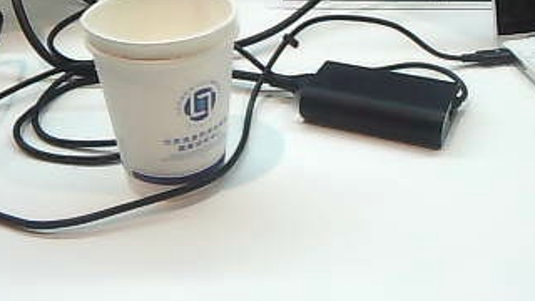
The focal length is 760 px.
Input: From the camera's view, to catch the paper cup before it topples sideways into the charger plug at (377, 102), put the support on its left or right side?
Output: Right.
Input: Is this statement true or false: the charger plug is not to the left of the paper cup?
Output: True.
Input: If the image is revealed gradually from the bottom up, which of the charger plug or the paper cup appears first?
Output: The charger plug.
